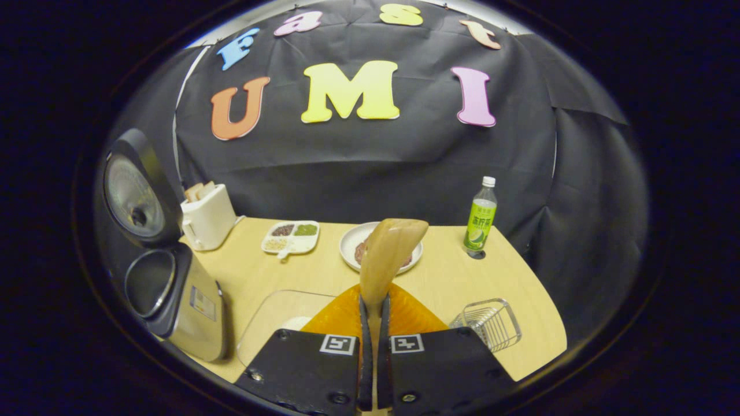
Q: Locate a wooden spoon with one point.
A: (391, 252)
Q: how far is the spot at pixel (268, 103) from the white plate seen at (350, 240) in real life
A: ~654 millimeters
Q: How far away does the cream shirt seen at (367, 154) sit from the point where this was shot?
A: I don't see the cream shirt anywhere in the frame.
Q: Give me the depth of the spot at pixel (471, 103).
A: ~495 millimeters
